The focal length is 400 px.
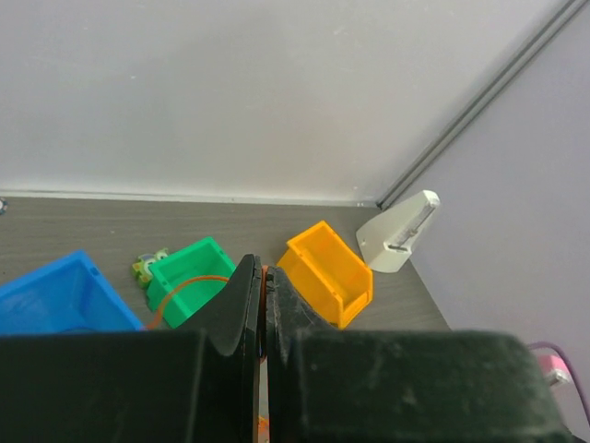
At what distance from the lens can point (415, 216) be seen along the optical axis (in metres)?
0.83

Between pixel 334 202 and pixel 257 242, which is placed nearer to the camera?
pixel 257 242

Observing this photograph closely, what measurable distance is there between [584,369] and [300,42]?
0.76m

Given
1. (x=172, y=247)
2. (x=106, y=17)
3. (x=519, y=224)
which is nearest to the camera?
(x=106, y=17)

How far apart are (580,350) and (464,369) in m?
0.90

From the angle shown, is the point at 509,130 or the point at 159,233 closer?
the point at 159,233

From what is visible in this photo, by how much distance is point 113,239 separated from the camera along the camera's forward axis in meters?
0.64

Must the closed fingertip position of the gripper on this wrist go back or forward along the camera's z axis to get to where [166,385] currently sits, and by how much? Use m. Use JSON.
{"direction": "back", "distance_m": 0.118}

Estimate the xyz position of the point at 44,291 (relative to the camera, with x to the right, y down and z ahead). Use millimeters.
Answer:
(-305, 85, 465)

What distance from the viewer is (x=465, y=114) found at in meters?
0.92

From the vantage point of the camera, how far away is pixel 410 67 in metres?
0.75

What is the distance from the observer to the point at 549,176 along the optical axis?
2.601ft

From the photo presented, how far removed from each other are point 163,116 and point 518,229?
2.373 ft

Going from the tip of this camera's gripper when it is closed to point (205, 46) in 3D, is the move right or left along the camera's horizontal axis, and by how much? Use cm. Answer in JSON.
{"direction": "left", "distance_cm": 11.7}

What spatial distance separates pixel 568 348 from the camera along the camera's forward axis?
0.76 m

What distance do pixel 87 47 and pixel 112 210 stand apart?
0.907 ft

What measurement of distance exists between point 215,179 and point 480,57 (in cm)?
57.9

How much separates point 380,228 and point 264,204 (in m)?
0.26

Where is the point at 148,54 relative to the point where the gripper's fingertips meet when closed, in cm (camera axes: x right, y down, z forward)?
(-19.0, -24.8, 38.7)

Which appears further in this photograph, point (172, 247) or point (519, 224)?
point (519, 224)

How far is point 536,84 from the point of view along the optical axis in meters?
0.82

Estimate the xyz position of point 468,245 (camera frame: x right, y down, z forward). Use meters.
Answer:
(0.391, 0.053, 0.923)

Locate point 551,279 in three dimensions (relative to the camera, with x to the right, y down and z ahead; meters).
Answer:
(0.491, 0.111, 0.788)

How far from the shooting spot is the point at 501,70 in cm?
85.1

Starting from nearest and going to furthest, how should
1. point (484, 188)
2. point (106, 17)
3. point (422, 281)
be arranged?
point (106, 17)
point (484, 188)
point (422, 281)

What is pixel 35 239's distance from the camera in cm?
57.5

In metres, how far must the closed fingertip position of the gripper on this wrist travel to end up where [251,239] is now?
0.64
